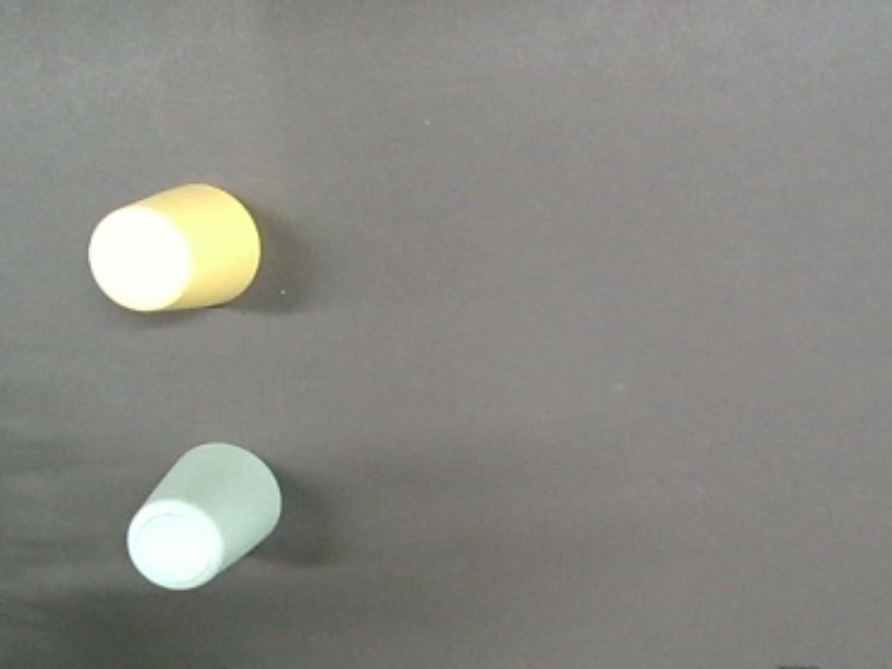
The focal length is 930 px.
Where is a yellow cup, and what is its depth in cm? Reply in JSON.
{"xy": [170, 252], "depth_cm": 49.8}
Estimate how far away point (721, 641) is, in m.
0.640
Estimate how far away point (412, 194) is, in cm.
57.2
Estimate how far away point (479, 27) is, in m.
0.549
